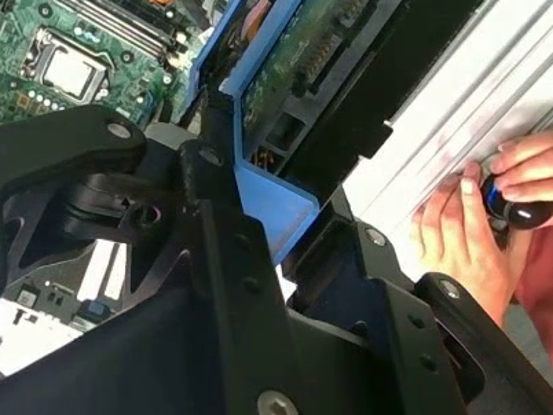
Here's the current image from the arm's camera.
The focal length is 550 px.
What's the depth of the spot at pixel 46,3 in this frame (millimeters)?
roughly 419 millimeters
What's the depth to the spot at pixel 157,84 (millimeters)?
roughly 464 millimeters
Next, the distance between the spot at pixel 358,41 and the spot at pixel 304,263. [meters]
roughly 0.056 meters
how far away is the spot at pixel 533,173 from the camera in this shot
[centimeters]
roughly 49.3 centimeters
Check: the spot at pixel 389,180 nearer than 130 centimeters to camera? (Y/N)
Y
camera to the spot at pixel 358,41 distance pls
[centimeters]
roughly 11.5 centimeters
